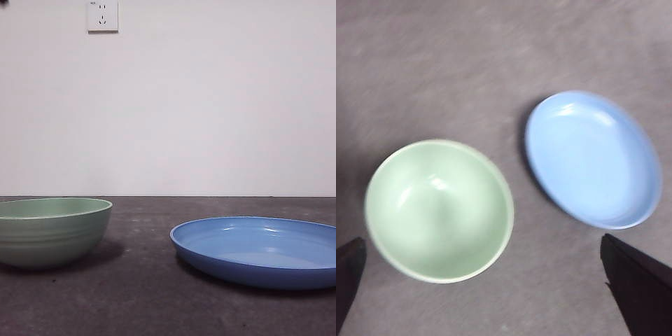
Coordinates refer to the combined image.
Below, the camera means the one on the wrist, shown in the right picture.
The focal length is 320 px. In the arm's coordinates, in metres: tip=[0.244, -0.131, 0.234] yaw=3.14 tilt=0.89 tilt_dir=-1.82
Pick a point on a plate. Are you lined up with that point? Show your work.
Plate: pixel (593, 160)
Spot straight below the gripper: (421, 301)
Gap right in the image ≈ 0.219 m
Gap up in the image ≈ 0.185 m
Image right, in the arm's axes = (cos(yaw), sin(yaw)) = (cos(3.14), sin(3.14)) = (-1.000, 0.002)
Image up, in the arm's axes = (-sin(yaw), cos(yaw)) = (-0.002, -1.000)
Move = gap right * image right + gap up * image up = 0.219 * (-1.000, 0.002) + 0.185 * (-0.002, -1.000) = (-0.219, -0.185) m
New position = tip + move = (0.244, -0.131) + (-0.219, -0.185) = (0.025, -0.316) m
Length of the move = sqrt((-0.219)^2 + (-0.185)^2) = 0.287 m
Lined up (within 0.02 m)? 0.287 >= 0.02, so no
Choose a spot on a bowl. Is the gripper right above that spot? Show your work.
Bowl: pixel (439, 211)
Spot straight below the gripper: (421, 301)
Gap right in the image ≈ 0.009 m
Gap up in the image ≈ 0.090 m
Image right, in the arm's axes = (cos(yaw), sin(yaw)) = (cos(3.14), sin(3.14)) = (-1.000, 0.002)
Image up, in the arm's axes = (-sin(yaw), cos(yaw)) = (-0.002, -1.000)
Move = gap right * image right + gap up * image up = 0.009 * (-1.000, 0.002) + 0.090 * (-0.002, -1.000) = (-0.009, -0.090) m
New position = tip + move = (0.244, -0.131) + (-0.009, -0.090) = (0.235, -0.221) m
Length of the move = sqrt((-0.009)^2 + (-0.090)^2) = 0.090 m
Lined up (within 0.02 m)? 0.090 >= 0.02, so no
